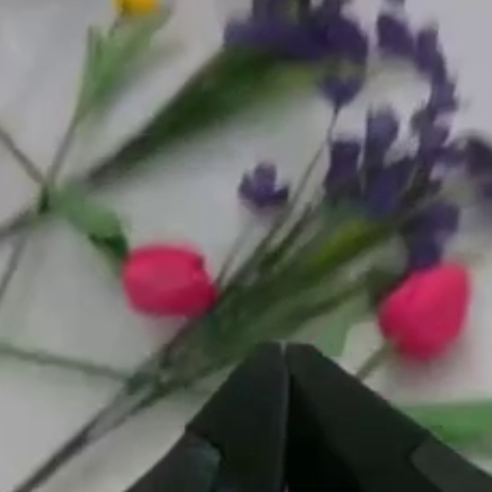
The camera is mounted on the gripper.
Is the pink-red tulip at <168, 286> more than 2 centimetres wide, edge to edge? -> yes
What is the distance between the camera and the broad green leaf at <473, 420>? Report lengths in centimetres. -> 28.7 centimetres
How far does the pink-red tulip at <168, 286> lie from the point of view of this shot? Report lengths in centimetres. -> 32.3 centimetres
